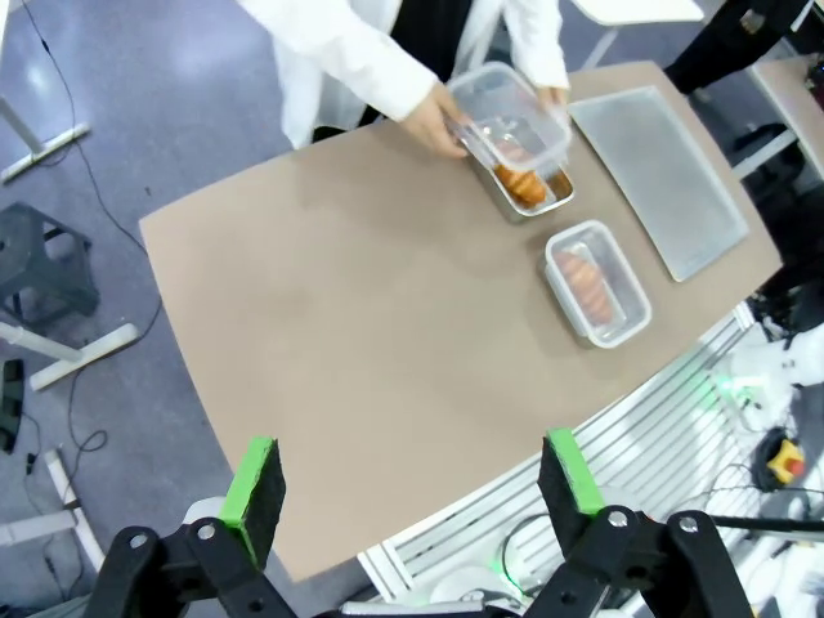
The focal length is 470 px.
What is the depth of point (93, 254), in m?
1.482
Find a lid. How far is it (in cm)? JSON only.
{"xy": [510, 131], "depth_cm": 68.0}
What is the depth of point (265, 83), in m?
1.758
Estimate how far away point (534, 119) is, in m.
0.655
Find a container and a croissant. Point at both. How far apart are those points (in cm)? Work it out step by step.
Container: at (590, 241), depth ~ 73.9 cm
Croissant: at (585, 277), depth ~ 70.7 cm
Difference across the image ~ 6.8 cm
Depth difference = 73.9 - 70.7 = 3.2 cm
Straight-line distance = sqrt(difference across the image**2 + depth difference**2) = sqrt(6.8**2 + 3.2**2) = 7.5 cm
